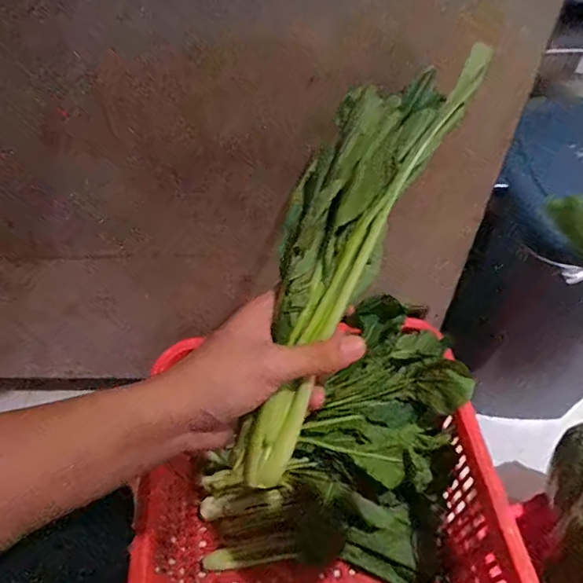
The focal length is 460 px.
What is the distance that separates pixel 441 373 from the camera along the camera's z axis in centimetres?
61.2

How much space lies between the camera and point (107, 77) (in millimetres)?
215

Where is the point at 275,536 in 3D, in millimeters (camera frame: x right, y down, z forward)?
(-25, 380, 716)

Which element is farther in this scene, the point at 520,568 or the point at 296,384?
the point at 520,568

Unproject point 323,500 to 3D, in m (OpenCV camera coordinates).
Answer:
(0.048, 0.318, 0.702)

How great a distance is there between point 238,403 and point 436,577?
0.595 metres

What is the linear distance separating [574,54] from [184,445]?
0.787 metres

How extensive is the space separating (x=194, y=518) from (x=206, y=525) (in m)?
0.021

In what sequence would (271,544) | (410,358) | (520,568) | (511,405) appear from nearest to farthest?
(520,568), (410,358), (271,544), (511,405)

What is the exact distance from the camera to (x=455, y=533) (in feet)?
2.090

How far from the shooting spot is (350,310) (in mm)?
341

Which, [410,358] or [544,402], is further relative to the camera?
[544,402]

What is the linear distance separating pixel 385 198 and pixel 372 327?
369mm

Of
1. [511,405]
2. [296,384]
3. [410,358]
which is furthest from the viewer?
[511,405]

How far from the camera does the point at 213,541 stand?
2.376 feet

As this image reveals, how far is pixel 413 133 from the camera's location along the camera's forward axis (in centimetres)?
31.1

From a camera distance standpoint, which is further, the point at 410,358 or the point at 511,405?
the point at 511,405

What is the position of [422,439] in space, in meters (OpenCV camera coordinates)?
(0.181, 0.205, 0.637)

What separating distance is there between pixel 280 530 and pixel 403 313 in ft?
1.271

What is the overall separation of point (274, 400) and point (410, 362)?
1.246 ft

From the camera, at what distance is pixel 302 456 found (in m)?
0.708

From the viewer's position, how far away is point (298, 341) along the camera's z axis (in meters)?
0.316

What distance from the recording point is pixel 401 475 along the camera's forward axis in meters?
0.637
